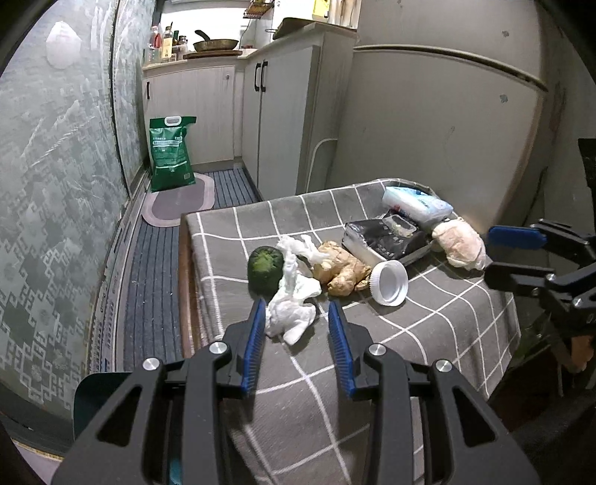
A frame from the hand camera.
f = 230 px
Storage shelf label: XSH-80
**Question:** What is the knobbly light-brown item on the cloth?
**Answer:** A piece of ginger root

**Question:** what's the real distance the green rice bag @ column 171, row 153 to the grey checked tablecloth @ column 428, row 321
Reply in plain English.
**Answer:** distance from the green rice bag @ column 171, row 153 to the grey checked tablecloth @ column 428, row 321 is roughly 1.311 m

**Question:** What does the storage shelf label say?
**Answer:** XSH-80

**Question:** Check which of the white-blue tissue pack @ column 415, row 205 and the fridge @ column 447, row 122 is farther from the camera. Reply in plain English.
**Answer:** Checking the white-blue tissue pack @ column 415, row 205 against the fridge @ column 447, row 122, the farther from the camera turns out to be the fridge.

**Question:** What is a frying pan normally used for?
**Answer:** It is used for frying and cooking food on a stove.

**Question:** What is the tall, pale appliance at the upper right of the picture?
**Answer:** It is a fridge.

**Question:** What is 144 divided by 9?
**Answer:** 144 divided by 9 is 16.

